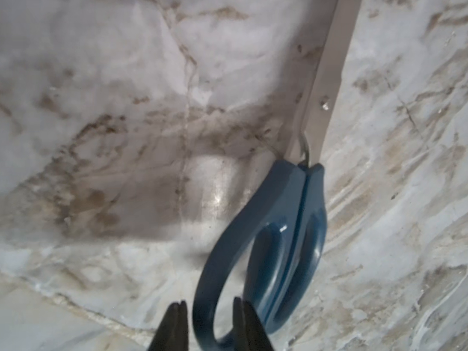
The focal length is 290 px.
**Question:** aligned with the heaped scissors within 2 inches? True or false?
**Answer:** true

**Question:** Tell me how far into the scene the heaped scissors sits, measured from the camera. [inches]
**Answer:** 3.8

